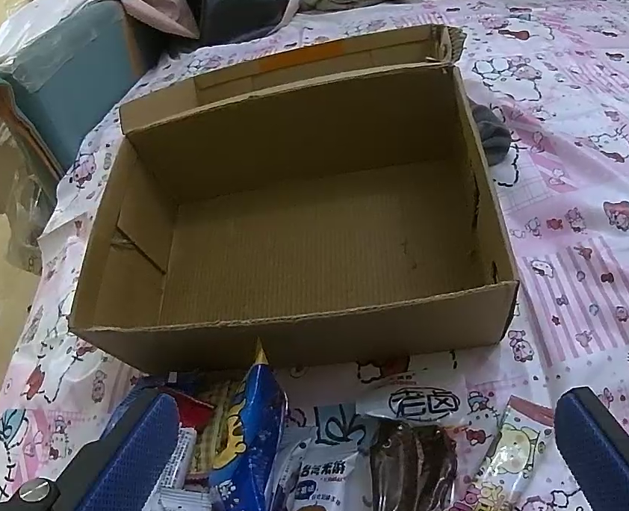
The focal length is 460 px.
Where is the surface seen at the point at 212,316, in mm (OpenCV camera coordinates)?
(-84, 49, 367)

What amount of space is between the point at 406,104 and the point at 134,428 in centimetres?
31.2

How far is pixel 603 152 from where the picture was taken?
370 millimetres

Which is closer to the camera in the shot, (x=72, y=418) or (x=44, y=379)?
(x=72, y=418)

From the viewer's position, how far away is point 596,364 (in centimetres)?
25.0

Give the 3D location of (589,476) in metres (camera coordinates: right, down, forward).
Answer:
(0.058, 0.048, 0.077)

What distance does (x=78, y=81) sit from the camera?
68.5cm

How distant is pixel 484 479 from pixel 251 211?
296mm

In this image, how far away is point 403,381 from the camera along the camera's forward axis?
290 millimetres

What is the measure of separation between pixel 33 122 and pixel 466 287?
630 millimetres

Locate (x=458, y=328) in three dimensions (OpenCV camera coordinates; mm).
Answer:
(86, 44, 264)

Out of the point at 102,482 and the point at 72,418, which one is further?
the point at 72,418

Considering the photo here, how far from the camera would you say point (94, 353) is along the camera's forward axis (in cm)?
38.2

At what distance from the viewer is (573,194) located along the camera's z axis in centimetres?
34.9

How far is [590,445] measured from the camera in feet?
0.258

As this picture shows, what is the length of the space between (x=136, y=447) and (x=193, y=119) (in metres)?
0.311

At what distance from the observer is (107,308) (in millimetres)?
319

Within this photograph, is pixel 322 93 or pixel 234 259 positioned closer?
pixel 322 93

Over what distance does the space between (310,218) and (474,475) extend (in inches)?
9.69

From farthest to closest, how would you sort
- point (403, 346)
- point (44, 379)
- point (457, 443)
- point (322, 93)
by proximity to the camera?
point (44, 379), point (322, 93), point (403, 346), point (457, 443)

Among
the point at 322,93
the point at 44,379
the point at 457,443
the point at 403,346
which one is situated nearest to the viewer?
the point at 457,443

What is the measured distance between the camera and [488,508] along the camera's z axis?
0.207 m

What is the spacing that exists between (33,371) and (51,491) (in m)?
0.406
